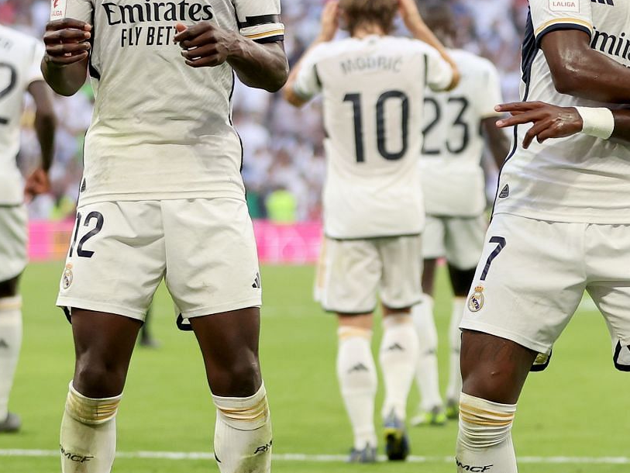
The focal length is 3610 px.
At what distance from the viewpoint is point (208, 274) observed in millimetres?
10708

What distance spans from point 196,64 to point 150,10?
538mm

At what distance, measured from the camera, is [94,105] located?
35.8 ft

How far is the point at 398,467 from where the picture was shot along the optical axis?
17749 millimetres

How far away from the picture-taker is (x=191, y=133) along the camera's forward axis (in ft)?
35.4

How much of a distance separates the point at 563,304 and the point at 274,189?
175ft

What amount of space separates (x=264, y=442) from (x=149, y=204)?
2.77ft

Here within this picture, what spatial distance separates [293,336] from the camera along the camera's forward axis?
3324cm

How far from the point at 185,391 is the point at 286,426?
335 centimetres

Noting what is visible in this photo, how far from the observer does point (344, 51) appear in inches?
749

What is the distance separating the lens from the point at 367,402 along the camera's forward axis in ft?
60.4

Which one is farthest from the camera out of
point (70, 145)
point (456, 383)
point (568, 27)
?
point (70, 145)

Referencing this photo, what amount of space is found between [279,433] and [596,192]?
34.1 feet

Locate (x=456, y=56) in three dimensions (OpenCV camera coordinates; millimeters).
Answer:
(851, -1081, 21670)

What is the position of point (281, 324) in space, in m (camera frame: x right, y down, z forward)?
(-0.33, 0.87, 35.89)

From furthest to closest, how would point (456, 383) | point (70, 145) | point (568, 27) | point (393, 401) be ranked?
point (70, 145)
point (456, 383)
point (393, 401)
point (568, 27)

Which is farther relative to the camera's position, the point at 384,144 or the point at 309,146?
the point at 309,146

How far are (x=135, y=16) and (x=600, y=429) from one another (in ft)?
34.7

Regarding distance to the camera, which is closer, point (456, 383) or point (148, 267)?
point (148, 267)

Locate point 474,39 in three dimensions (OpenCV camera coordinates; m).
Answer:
(3.06, -3.79, 69.31)

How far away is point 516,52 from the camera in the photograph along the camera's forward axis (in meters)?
67.3

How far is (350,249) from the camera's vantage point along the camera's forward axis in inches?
745
